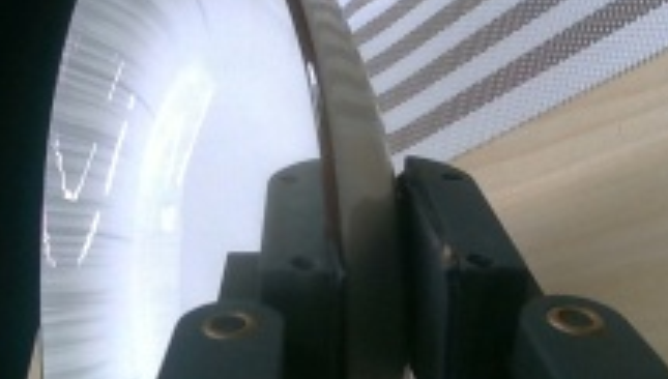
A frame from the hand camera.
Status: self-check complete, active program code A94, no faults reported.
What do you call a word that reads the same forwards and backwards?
A palindrome

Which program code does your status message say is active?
A94

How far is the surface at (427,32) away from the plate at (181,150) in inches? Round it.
5 in

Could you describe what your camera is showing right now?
My dark gripper fingers are closed around the rim of a shiny, pale dish that fills much of the left side. Behind it on the right is a striped woven mat lying on a light wooden surface.

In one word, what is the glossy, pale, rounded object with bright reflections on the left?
Plate

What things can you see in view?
Gripper fingers, a plate, a striped mat, a wooden surface

